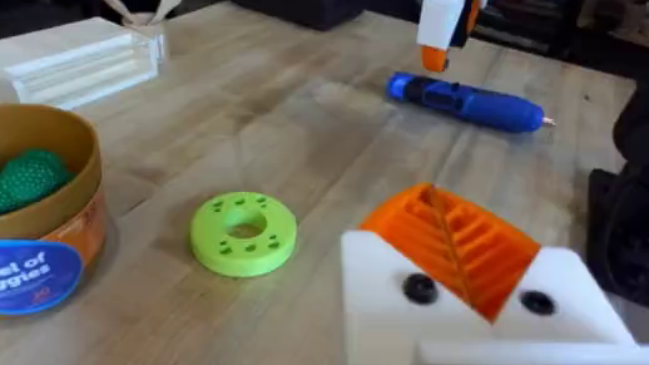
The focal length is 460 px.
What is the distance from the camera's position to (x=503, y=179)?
0.520 meters

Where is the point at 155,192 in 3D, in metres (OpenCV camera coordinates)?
(-0.161, 0.010, 0.433)

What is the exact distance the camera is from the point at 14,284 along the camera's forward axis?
281 mm

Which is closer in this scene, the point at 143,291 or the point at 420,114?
the point at 143,291

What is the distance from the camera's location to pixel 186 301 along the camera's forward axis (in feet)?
1.105

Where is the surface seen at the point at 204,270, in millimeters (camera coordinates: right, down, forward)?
(-95, 70, 363)

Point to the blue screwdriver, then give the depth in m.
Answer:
(466, 97), 0.603 m

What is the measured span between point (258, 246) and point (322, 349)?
0.309 ft

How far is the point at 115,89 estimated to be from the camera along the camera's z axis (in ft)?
1.919

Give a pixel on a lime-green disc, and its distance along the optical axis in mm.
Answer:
(244, 232), 393 mm

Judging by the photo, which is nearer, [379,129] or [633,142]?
[633,142]

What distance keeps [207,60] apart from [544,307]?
66.0cm

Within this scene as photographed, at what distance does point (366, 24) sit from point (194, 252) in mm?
694

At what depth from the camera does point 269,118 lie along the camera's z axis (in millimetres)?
571

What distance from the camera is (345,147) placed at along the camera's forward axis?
53.5cm

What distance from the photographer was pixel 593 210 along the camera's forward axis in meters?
0.483

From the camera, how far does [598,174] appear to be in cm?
53.9

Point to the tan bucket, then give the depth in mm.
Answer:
(8, 270), 270 mm

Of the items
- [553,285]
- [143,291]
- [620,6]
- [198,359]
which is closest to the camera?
[553,285]

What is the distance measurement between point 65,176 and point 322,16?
641mm
